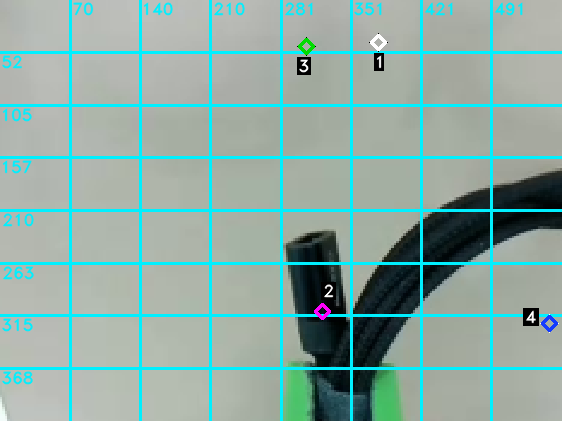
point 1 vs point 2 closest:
point 2
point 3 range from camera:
266 mm
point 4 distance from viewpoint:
299 mm
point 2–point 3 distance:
170 mm
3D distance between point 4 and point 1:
197 mm
